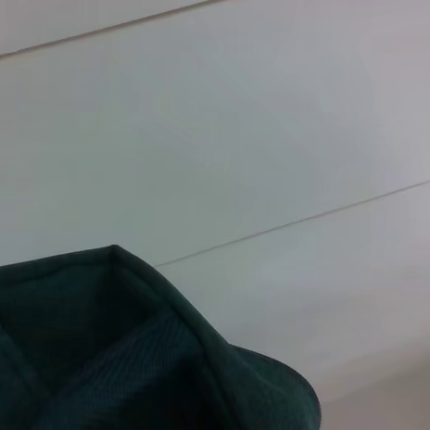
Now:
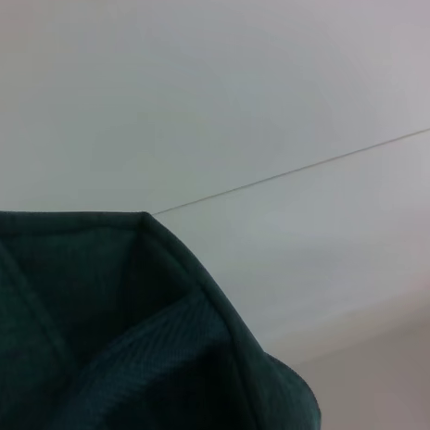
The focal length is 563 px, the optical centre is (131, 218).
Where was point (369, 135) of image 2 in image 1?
[365, 187]
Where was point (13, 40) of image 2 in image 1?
[23, 108]
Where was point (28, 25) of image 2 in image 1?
[37, 95]
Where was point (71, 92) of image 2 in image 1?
[77, 152]
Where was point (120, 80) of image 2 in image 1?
[124, 140]
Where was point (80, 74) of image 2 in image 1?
[85, 136]
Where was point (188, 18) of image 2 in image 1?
[186, 85]
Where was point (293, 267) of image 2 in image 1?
[297, 311]
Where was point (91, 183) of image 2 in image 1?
[96, 234]
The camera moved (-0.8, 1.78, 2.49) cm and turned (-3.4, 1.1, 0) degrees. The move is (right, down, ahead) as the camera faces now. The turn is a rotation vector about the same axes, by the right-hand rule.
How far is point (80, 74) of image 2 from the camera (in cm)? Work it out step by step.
Match in image 1: (85, 136)
Lens distortion: small
With the camera's turn undone = (85, 136) rotated by (3.4, -1.1, 0) degrees = (74, 101)
Parallax in y = 101 - 74 = 27 px
Pixels from centre = 101 - 218 = -117 px
Depth = (focal length * move down - pixels from centre * move ahead) / parallax = (563 * 1.78 - (-117) * 2.49) / 27 = (1002.14 - (-291.33)) / 27 = 1293.47 / 27 = 47.9 cm
